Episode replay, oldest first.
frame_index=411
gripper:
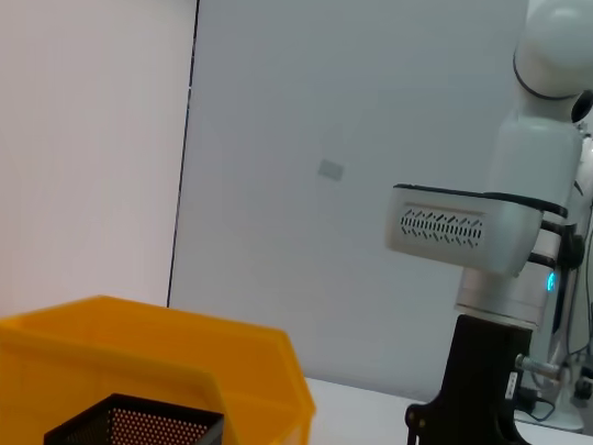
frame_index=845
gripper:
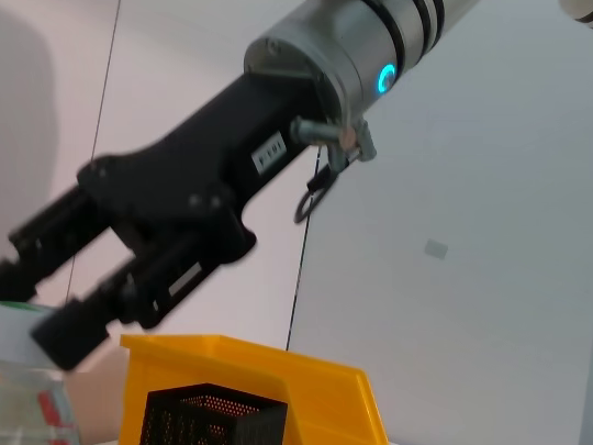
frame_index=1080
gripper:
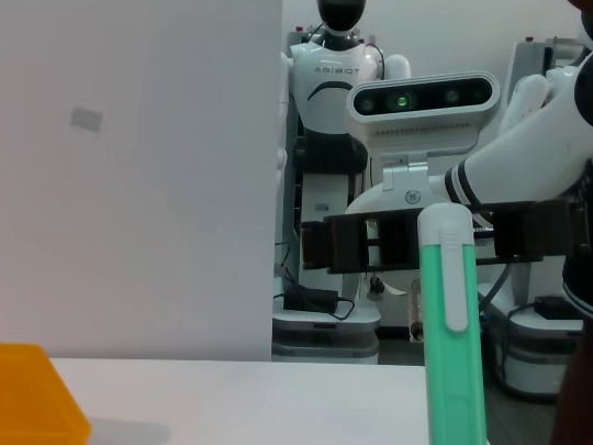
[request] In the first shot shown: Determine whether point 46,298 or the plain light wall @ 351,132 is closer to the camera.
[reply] Point 46,298
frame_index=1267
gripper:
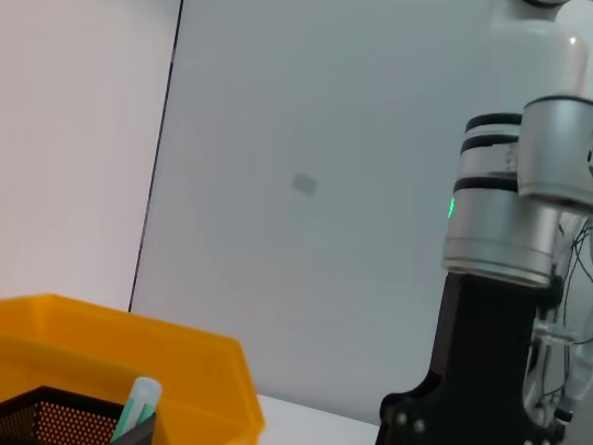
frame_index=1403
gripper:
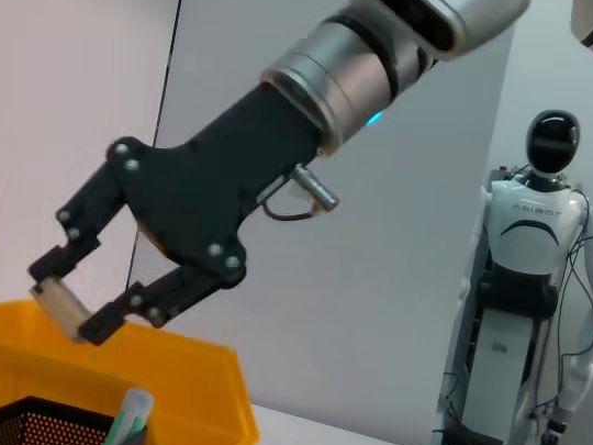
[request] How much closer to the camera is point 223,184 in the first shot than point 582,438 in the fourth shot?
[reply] 170.3 centimeters
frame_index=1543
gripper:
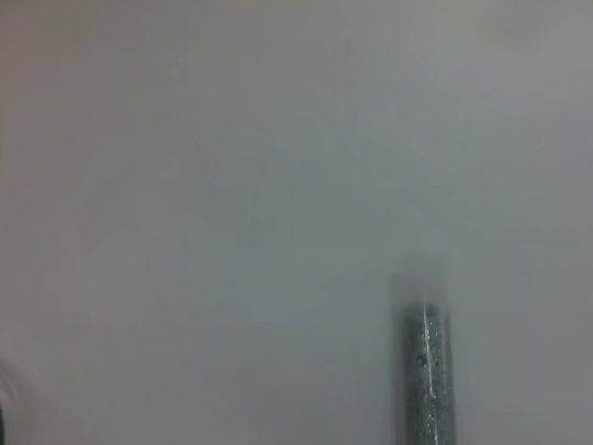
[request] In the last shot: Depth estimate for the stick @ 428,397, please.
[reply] 20.6 centimeters
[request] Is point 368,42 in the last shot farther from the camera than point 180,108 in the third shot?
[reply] No
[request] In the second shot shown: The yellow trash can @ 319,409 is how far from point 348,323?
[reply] 31.7 centimeters
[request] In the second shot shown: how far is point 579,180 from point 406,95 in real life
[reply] 26.1 centimeters
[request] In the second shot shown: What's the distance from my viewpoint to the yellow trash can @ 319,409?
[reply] 63.8 centimeters
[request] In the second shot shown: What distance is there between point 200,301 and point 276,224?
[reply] 17.6 centimeters
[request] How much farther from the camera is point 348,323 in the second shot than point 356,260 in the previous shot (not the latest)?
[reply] 15.8 centimeters
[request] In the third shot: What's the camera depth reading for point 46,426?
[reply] 46.2 centimeters
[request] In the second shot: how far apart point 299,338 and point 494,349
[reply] 27.9 centimeters
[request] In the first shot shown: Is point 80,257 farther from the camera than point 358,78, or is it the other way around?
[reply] Point 358,78
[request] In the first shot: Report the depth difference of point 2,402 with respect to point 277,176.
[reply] -36.1 centimeters
